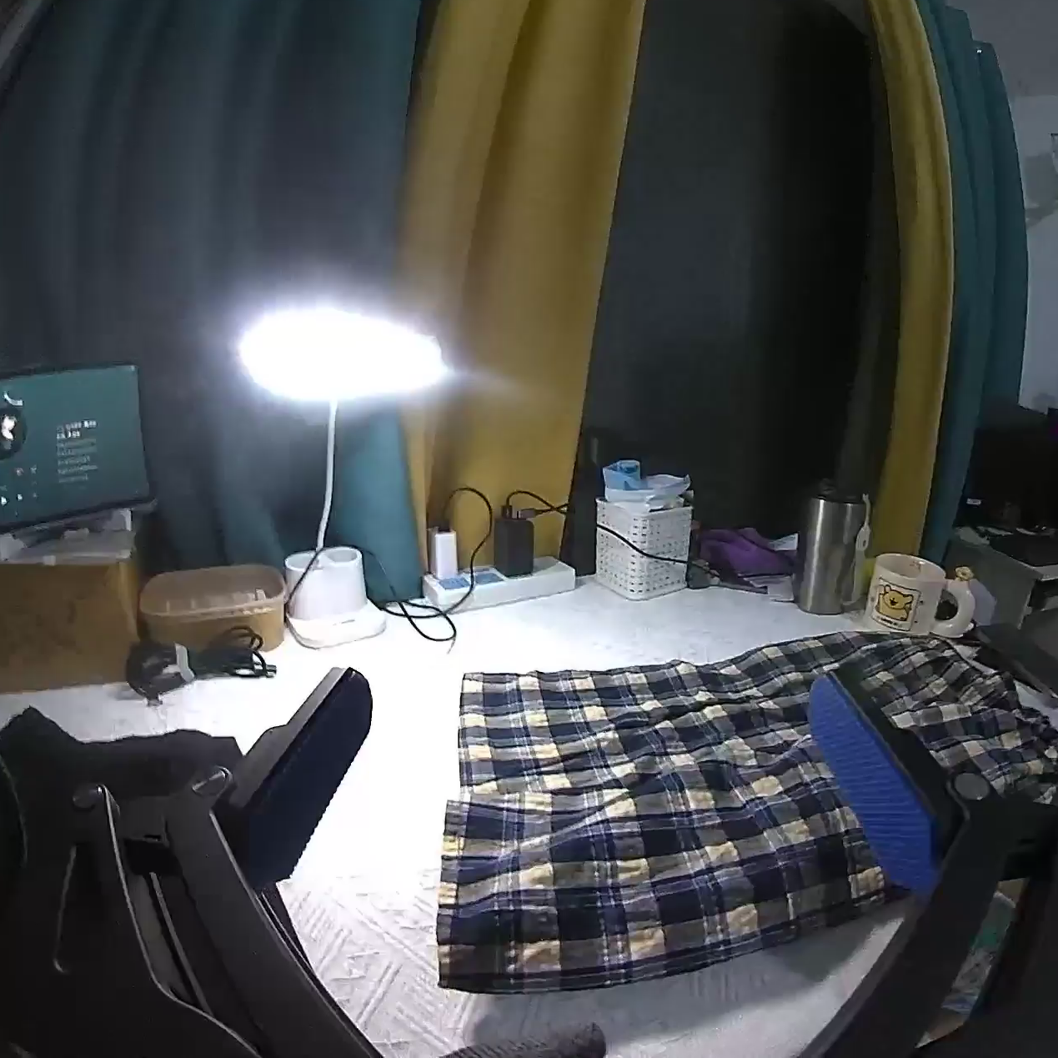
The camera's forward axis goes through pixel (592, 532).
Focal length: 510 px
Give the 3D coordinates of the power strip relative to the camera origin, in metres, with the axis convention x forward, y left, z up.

(0.651, 0.049, -0.063)

